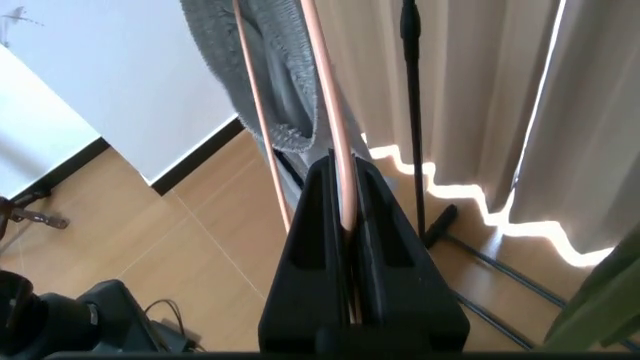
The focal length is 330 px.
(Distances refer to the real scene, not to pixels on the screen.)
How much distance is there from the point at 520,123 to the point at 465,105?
0.468 ft

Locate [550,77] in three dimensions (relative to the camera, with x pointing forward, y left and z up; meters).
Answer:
(0.689, -0.492, 0.224)

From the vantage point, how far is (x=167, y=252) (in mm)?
1528

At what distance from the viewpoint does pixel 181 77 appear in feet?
5.54

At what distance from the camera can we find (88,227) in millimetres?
1813

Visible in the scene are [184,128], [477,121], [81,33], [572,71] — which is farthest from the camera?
[184,128]

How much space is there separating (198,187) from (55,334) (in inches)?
54.28

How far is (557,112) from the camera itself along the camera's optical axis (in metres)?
0.73

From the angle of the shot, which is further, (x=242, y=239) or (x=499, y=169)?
(x=242, y=239)

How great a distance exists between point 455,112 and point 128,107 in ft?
4.84

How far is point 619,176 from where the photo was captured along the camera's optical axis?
2.454ft

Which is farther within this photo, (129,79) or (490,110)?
(129,79)

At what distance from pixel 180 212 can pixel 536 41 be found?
5.171ft

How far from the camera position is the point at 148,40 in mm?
1499

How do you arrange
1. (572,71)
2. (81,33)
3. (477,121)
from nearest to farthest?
(572,71) → (477,121) → (81,33)

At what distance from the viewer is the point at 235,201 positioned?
158.3 centimetres

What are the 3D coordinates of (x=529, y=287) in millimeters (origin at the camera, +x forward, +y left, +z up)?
(947, -613, -303)

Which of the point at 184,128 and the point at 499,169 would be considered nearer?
the point at 499,169

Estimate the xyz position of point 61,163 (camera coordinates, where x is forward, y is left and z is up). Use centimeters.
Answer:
(206.1, 163.4, 12.5)

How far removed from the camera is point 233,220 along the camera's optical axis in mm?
1518

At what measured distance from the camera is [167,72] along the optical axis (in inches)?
64.10

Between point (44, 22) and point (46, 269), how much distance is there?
124.1 cm

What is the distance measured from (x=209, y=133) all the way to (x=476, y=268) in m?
1.56
